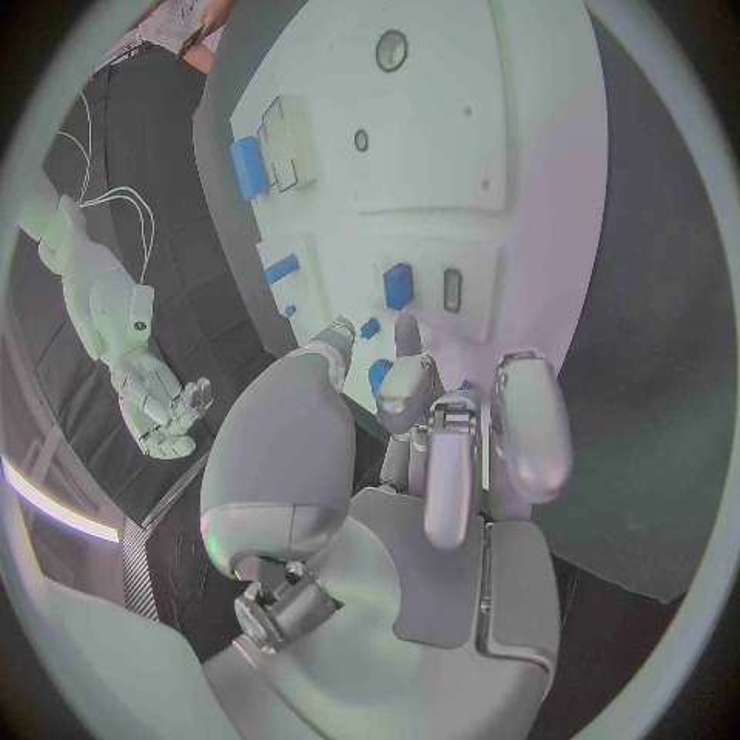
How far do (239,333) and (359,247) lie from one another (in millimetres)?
1288

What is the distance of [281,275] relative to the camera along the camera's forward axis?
0.214m

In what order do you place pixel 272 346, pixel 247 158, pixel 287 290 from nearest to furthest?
pixel 247 158 < pixel 287 290 < pixel 272 346

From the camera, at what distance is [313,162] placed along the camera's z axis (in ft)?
0.483

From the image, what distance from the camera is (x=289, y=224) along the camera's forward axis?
0.719 ft

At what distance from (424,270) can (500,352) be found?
0.069 m

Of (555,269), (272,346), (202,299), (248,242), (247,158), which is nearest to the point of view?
(555,269)

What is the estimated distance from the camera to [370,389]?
11.32 inches

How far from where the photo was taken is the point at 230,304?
1027mm

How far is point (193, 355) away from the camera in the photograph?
3.032 ft

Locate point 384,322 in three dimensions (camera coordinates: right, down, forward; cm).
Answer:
(1.0, -3.6, 19.8)

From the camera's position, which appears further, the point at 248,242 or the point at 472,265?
the point at 248,242

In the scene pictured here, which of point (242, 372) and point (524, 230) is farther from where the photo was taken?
point (242, 372)

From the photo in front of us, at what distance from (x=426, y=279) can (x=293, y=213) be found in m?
0.173

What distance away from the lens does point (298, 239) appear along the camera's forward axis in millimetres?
205

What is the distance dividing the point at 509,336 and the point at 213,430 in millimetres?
1593

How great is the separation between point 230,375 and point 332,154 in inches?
54.86

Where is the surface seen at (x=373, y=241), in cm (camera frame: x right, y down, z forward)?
(0.0, -8.0, 15.1)

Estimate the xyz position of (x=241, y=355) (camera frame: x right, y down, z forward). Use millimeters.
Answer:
(-868, -77, 1201)

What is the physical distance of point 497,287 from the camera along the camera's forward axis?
10.9 centimetres

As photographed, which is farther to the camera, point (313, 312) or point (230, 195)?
point (230, 195)

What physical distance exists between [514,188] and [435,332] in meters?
0.101

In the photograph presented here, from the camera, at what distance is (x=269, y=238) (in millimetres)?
266
